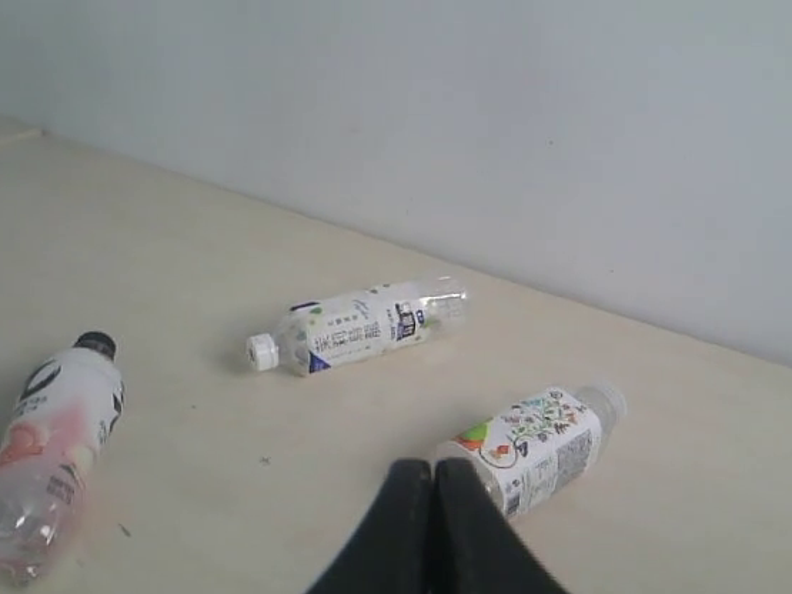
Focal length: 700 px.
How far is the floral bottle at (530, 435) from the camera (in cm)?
50.1
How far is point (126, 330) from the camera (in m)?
0.66
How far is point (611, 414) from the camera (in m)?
0.60
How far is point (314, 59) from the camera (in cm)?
79.9
